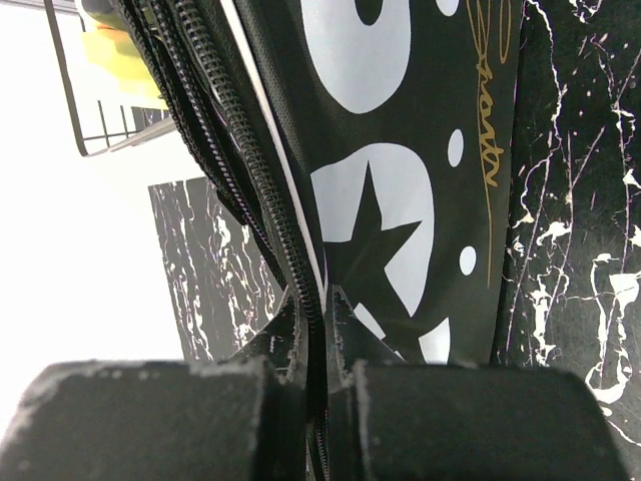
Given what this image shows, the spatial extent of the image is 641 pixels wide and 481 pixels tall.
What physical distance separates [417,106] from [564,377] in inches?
6.17

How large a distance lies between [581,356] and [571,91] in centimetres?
16.4

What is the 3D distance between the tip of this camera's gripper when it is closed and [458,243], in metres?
0.11

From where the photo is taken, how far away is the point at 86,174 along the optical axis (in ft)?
2.17

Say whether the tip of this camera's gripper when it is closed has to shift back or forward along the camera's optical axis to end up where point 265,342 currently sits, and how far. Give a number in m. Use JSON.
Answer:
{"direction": "back", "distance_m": 0.060}

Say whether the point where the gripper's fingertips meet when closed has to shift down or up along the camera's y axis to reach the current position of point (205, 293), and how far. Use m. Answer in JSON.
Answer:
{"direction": "down", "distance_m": 0.057}

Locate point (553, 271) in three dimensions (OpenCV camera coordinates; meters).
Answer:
(0.148, 0.017, 0.252)

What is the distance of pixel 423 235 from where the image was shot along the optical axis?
19.6 centimetres

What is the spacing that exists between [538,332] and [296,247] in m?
0.23

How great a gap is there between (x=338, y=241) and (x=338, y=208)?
1.2 centimetres

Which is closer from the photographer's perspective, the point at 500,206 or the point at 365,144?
the point at 365,144

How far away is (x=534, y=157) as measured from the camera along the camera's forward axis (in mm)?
246

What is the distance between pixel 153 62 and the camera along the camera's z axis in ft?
0.33

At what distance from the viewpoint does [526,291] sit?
0.27 meters

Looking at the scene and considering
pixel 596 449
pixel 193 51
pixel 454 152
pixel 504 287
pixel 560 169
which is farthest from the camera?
pixel 504 287

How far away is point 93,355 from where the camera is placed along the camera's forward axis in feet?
2.21

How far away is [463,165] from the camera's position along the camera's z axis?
0.21 metres

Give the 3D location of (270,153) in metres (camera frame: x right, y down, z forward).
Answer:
(-0.014, -0.024, 0.104)

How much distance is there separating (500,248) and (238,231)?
337 mm

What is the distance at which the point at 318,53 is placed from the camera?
0.419 feet

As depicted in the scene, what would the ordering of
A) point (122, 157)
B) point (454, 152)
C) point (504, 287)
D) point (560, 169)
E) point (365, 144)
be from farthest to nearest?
point (122, 157), point (504, 287), point (560, 169), point (454, 152), point (365, 144)

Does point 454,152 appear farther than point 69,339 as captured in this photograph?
No

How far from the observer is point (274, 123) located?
0.11 metres

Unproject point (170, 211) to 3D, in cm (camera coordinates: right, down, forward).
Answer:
(-25.3, -5.4, 64.4)

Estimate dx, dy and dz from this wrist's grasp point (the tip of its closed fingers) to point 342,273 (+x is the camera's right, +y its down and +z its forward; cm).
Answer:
(0.9, -0.8, 0.5)

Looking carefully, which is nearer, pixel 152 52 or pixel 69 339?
pixel 152 52

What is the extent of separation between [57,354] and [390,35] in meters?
0.72
